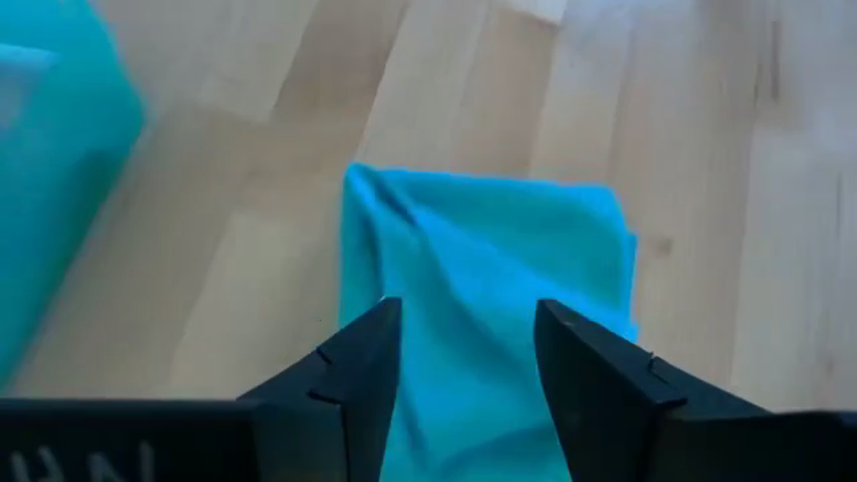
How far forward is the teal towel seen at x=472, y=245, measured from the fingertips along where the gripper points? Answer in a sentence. In the gripper's forward direction, the gap from the tips to the teal towel seen at x=472, y=245 measures 0.108 meters.
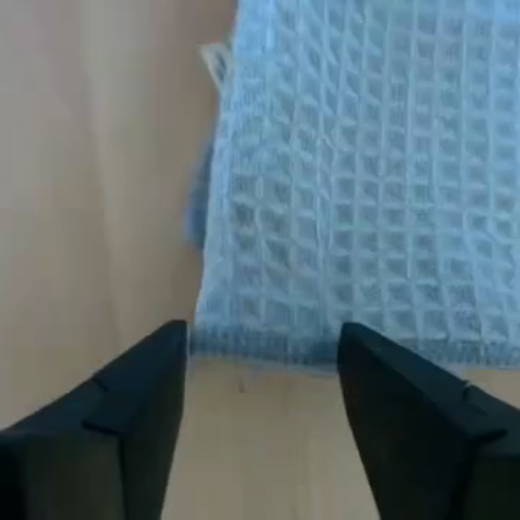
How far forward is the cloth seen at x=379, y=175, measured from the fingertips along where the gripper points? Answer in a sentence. In the gripper's forward direction, the gap from the tips to the cloth seen at x=379, y=175 measures 0.025 meters.
